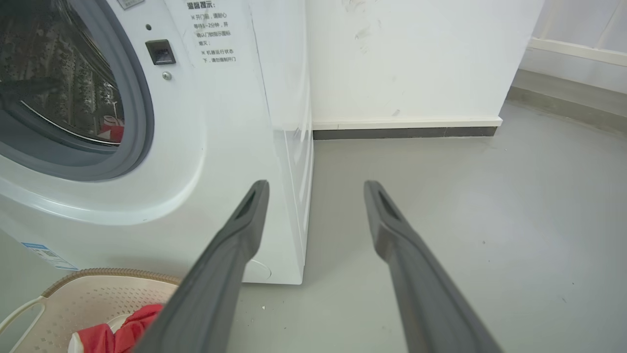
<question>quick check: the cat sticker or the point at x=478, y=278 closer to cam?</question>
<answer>I can't tell, because I don't see any cat sticker.</answer>
